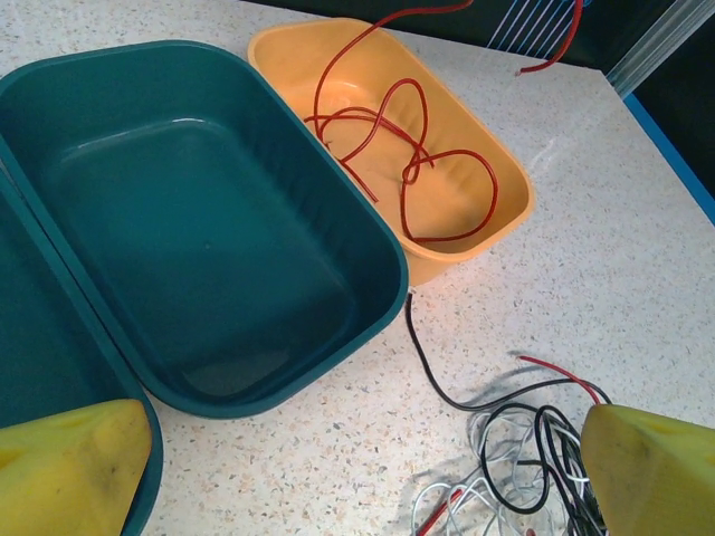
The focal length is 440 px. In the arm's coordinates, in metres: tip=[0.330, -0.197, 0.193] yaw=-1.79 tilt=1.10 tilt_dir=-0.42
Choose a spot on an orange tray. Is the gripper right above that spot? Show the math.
Orange tray: at (450, 198)
Where the gripper would land: (242, 502)
Error right in the picture ≈ 0.152 m
Error up in the picture ≈ 0.259 m
Picture right, in the arm's axes = (cos(yaw), sin(yaw)) = (cos(-1.79), sin(-1.79)) = (-0.217, -0.976)
Picture up, in the arm's axes = (-sin(yaw), cos(yaw)) = (0.976, -0.217)
Move = error right × picture right + error up × picture up = 0.152 × (-0.217, -0.976) + 0.259 × (0.976, -0.217) = (0.220, -0.205) m
New position = tip + move = (0.330, -0.197) + (0.220, -0.205) = (0.550, -0.402) m
Distance to move = √(0.220² + (-0.205)²) = 0.301 m
Lined up (within 0.02 m)? 0.301 ≥ 0.02, so no
